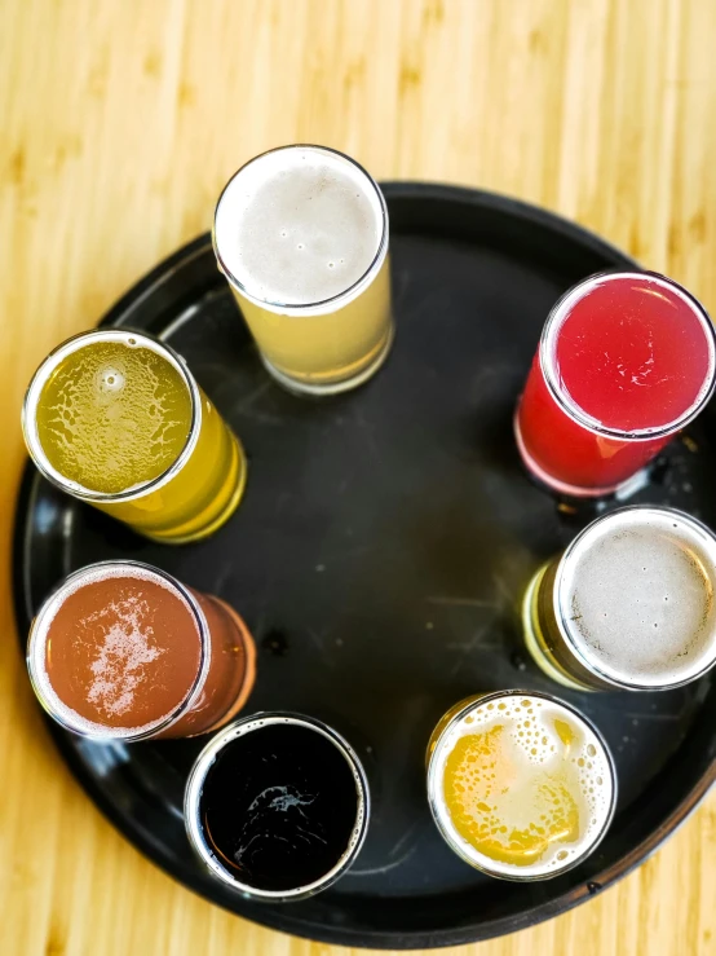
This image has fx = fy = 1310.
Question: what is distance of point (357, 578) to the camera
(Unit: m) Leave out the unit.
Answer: 0.48

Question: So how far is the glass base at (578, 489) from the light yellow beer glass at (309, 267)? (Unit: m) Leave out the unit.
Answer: 0.13

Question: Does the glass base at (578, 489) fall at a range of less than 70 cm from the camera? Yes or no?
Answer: Yes

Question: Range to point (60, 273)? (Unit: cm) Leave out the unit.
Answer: 52

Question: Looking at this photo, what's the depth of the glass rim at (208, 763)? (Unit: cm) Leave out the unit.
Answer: 45

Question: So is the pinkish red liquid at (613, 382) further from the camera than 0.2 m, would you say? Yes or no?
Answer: Yes

